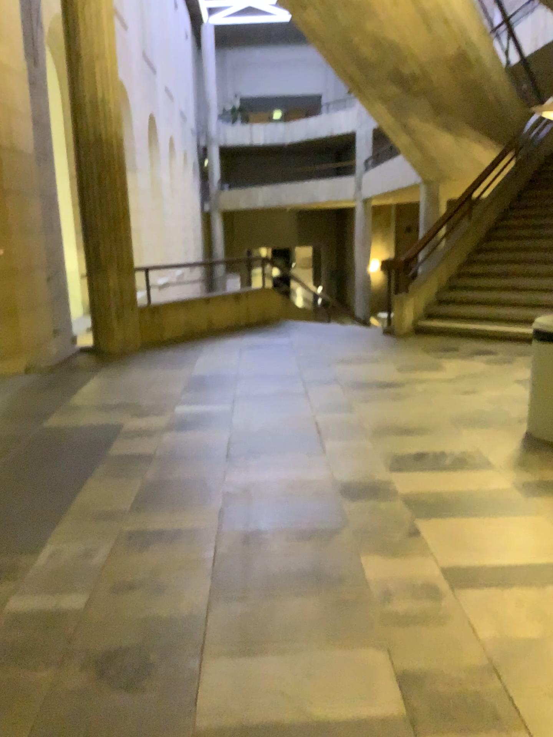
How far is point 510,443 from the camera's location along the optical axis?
384 cm

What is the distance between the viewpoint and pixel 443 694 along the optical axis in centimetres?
180

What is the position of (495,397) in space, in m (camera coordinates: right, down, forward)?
(1.75, 0.29, 4.86)

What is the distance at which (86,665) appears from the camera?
1.96m

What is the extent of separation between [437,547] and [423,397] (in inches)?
94.8

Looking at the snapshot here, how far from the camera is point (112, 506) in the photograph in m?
3.10

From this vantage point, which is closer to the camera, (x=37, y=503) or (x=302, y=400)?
(x=37, y=503)

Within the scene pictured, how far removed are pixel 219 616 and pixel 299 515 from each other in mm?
844

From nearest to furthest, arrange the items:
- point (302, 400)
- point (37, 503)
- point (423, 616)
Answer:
1. point (423, 616)
2. point (37, 503)
3. point (302, 400)

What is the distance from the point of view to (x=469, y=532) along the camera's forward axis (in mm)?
2736

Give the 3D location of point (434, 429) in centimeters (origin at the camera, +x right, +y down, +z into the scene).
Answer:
(109, 47, 417)

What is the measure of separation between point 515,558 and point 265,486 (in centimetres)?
131

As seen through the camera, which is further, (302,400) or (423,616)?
(302,400)

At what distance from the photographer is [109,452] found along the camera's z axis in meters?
3.88

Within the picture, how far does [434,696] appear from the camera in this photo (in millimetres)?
1788

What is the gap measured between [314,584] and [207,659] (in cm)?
55

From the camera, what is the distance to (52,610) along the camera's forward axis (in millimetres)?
2248

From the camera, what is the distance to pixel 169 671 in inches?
75.7

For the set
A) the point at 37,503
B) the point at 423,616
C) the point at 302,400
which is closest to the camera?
the point at 423,616

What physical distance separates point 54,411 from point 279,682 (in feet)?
11.2

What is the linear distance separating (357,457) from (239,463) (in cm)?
71

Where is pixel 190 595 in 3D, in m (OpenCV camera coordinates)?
(-0.32, 0.89, 2.32)
